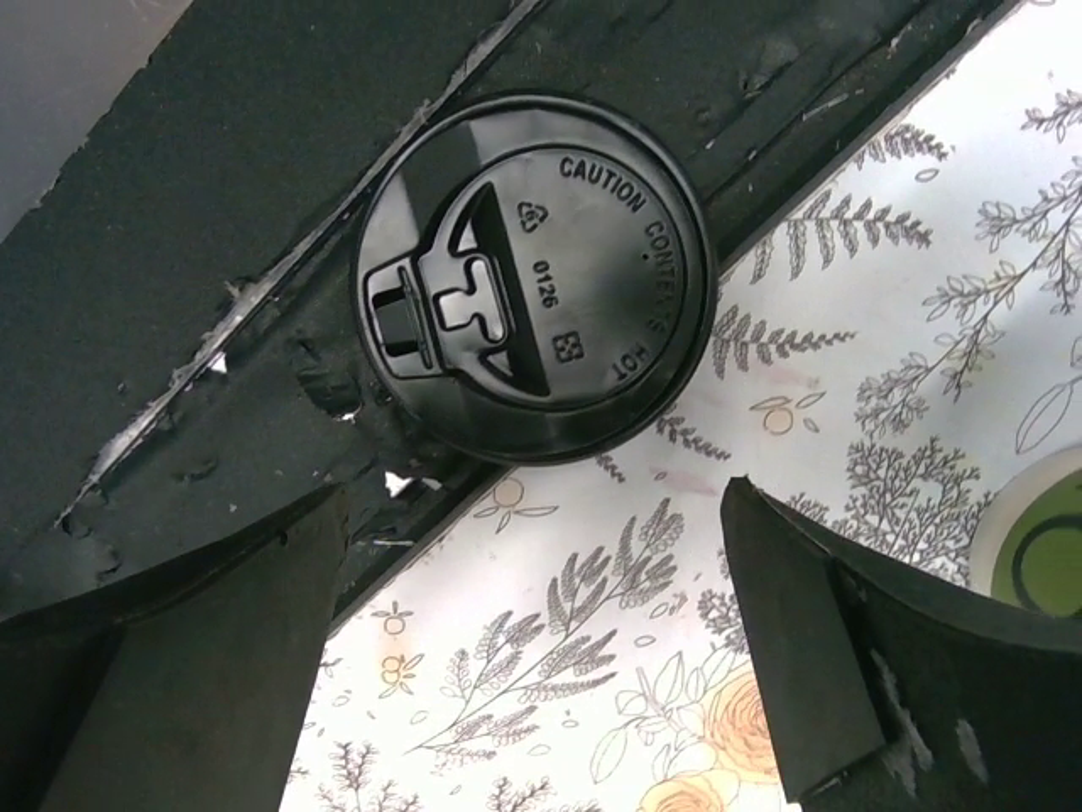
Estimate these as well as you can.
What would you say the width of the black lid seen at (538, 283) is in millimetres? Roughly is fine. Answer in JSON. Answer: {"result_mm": 82}
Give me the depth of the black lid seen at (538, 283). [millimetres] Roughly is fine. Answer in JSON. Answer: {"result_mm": 153}
